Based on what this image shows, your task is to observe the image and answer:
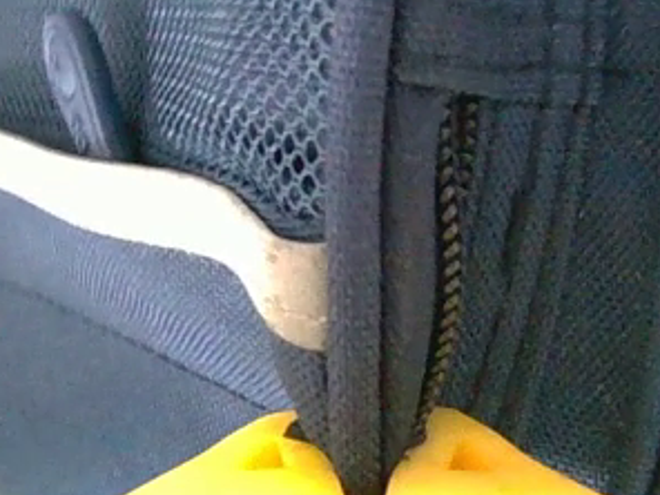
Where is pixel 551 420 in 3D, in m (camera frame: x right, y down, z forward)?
(0.027, 0.021, 0.110)

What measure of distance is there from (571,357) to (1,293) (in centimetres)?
9.1

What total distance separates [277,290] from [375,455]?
0.018m

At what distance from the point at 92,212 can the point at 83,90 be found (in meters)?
0.016

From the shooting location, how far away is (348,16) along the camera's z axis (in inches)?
2.89

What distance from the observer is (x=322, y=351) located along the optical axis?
0.085 meters

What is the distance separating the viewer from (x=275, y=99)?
8.5 centimetres

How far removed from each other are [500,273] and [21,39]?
0.073 metres

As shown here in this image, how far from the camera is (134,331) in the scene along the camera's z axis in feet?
0.399

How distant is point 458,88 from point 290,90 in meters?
0.016

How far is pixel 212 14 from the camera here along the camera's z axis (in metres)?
0.090

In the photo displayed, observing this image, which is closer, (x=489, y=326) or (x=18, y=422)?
(x=489, y=326)

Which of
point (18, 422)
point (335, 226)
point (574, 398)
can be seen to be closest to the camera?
point (335, 226)

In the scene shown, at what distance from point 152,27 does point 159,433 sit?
0.187ft

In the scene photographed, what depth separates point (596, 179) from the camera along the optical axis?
100 mm

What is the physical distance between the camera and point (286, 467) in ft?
0.268

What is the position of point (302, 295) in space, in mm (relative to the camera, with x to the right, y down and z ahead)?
(-3, 4, 86)

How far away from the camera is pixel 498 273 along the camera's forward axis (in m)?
0.097

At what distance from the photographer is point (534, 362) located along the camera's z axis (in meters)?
0.105

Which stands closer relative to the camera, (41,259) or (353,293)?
(353,293)

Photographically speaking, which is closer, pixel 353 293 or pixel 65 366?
pixel 353 293

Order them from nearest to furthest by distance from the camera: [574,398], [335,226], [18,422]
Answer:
[335,226] → [574,398] → [18,422]

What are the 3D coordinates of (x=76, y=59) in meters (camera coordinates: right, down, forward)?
(-0.031, -0.023, 0.106)
